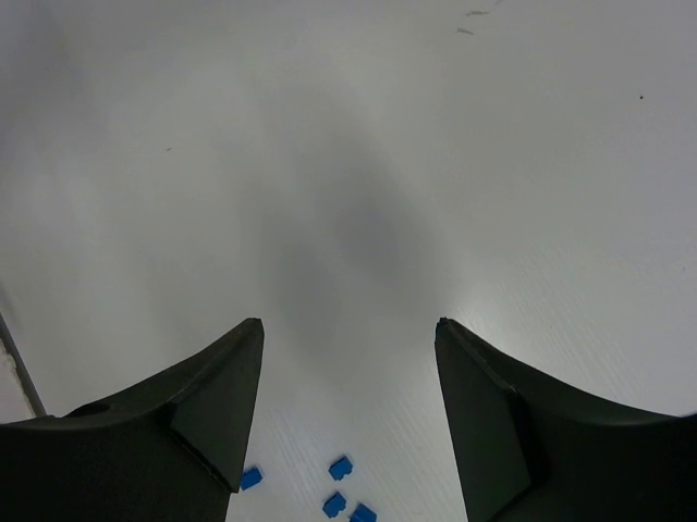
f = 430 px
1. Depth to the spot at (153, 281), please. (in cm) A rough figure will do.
36 centimeters.
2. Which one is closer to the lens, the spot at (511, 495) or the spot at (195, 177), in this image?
The spot at (511, 495).
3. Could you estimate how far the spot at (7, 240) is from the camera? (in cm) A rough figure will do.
38 centimeters.
